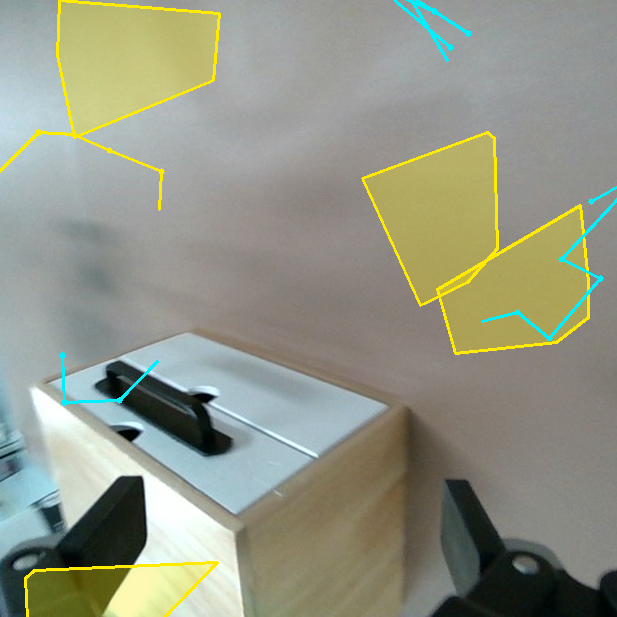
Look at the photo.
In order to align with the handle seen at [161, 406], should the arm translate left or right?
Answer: Left, judging by the image.
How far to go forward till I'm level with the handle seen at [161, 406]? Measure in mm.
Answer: 279 mm more.
